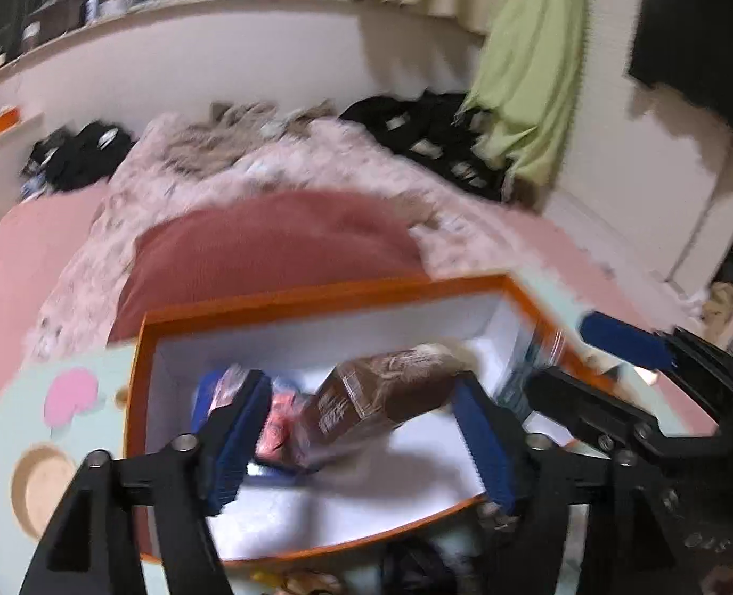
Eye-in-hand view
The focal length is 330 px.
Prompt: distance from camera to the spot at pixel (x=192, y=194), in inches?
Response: 17.2 inches

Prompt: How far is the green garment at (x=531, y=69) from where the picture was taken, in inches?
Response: 26.4 inches

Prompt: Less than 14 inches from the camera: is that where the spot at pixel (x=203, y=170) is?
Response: no

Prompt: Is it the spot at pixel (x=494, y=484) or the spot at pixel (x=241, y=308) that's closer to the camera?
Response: the spot at pixel (x=494, y=484)

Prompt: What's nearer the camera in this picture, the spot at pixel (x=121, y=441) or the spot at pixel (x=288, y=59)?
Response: the spot at pixel (x=121, y=441)

